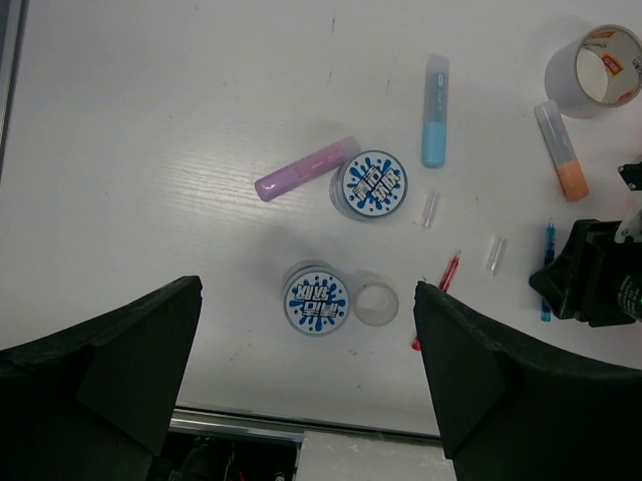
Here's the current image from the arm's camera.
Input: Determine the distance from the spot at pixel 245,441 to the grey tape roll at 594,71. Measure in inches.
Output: 22.8 inches
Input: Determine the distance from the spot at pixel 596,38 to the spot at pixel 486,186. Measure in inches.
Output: 7.7 inches
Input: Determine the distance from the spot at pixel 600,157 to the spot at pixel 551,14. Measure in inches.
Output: 6.9 inches
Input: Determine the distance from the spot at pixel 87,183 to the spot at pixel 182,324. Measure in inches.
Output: 13.5 inches
